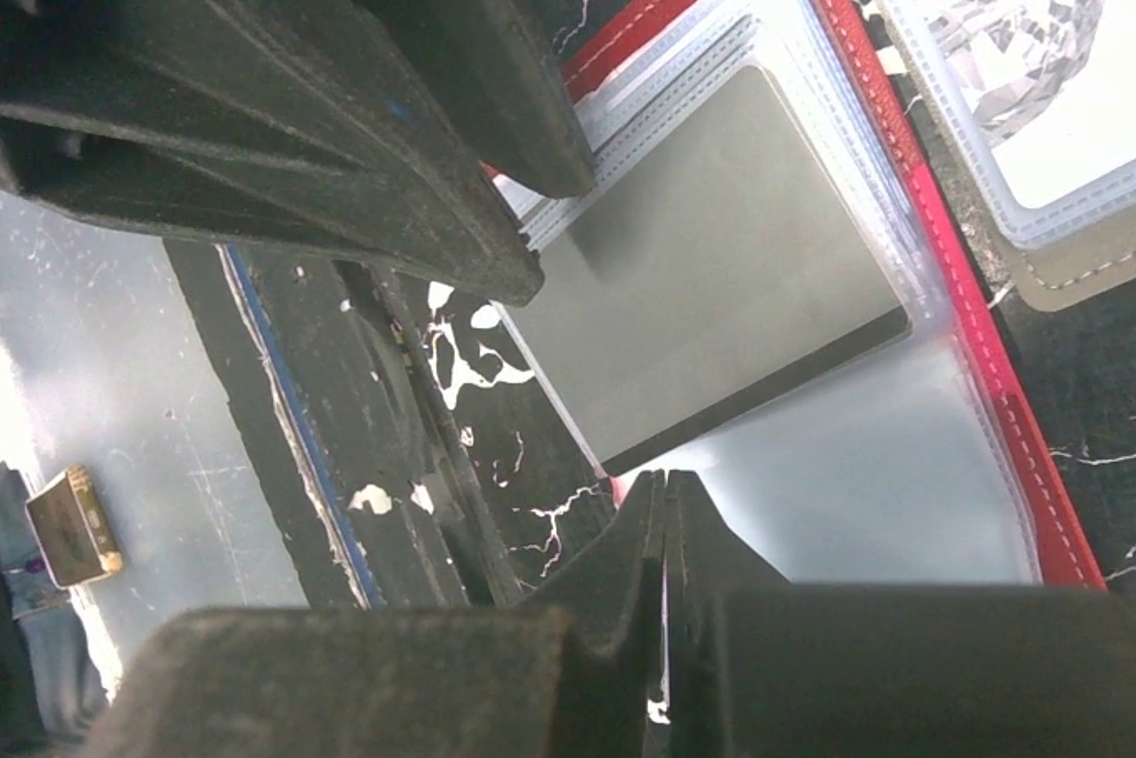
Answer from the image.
How far should the jaws open to grab the grey card near (718,294) (centimetres)? Round it. Format: JSON
=> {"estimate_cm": 5}
